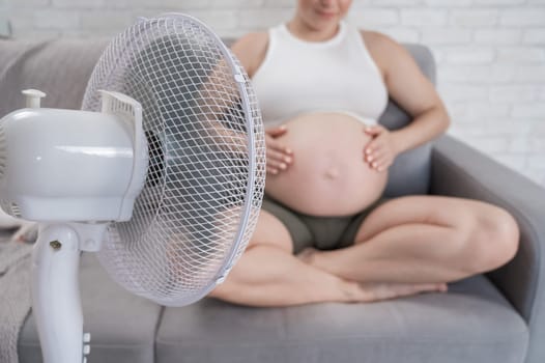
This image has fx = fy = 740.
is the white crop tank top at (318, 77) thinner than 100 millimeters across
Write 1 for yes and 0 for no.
0
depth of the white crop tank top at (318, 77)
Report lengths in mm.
1848 millimeters
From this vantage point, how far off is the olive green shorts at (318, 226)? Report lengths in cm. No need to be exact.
170 centimeters
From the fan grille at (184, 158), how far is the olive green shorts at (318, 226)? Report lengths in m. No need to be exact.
0.72 meters
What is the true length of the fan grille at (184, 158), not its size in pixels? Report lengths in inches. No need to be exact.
16 inches
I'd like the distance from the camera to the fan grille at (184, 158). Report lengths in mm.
1039 millimeters
